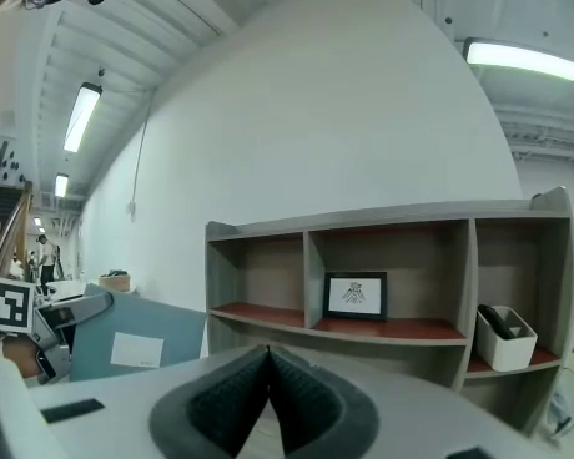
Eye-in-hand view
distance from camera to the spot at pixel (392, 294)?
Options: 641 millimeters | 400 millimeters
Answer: 400 millimeters
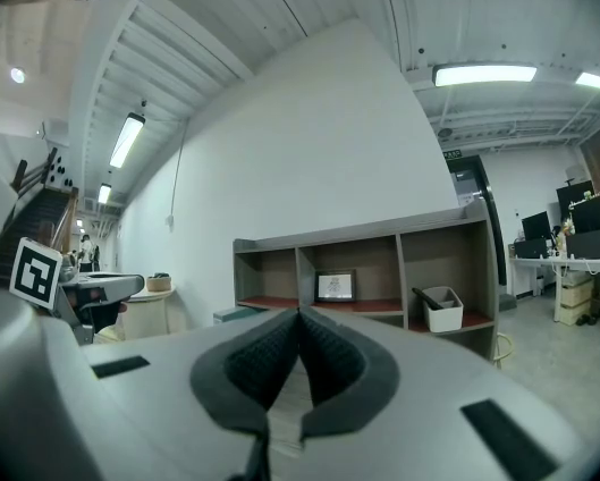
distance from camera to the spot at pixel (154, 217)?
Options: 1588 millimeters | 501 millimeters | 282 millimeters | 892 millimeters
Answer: 1588 millimeters
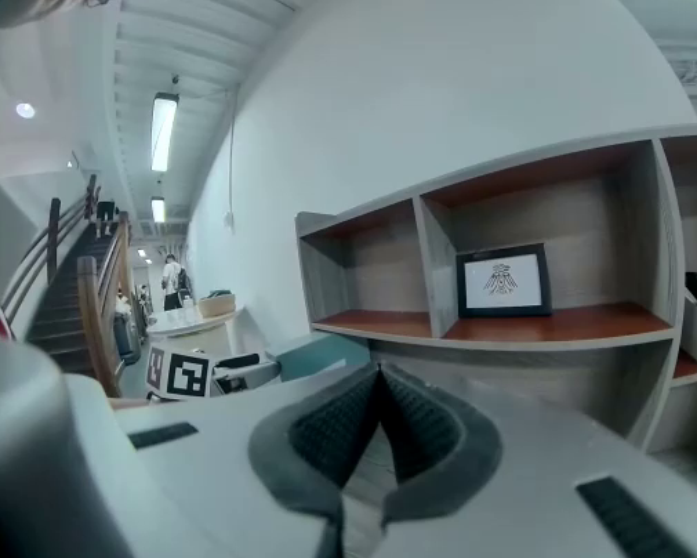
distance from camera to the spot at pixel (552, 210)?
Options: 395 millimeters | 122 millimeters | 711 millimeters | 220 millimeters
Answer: 220 millimeters
